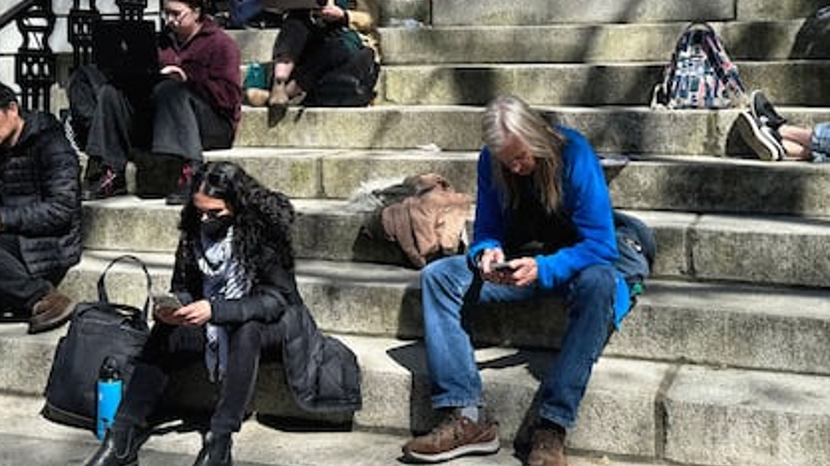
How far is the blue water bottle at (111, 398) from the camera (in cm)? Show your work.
Edges: (114, 357), (100, 440)
Actual span: about 33.6 cm
Span in the image = sqrt((114 - 100)^2 + (440 - 357)^2) = 84 px
Focal length: about 1190 px
Distance = focal length * actual span / span in the image = 1190 * 33.6 / 84 = 476.0 cm
